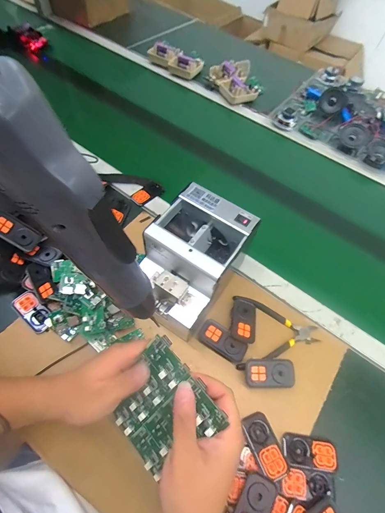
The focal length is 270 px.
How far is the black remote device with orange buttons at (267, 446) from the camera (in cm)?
36.7
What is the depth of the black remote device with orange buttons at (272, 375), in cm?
41.0
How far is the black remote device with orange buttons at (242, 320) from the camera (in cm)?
45.1
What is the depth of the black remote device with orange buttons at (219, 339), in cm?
43.5
